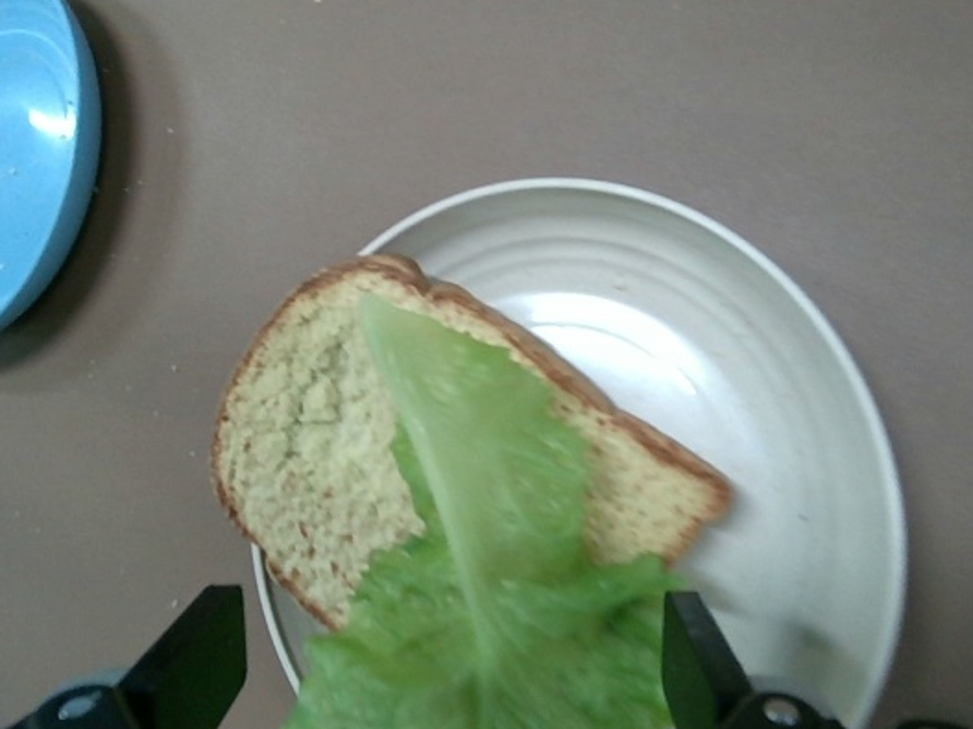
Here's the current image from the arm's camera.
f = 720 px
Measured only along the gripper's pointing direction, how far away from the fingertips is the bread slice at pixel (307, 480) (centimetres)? Approx. 6.2 centimetres.
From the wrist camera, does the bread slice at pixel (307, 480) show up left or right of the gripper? Left.
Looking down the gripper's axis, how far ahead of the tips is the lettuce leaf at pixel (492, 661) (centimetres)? Approx. 1.2 centimetres.
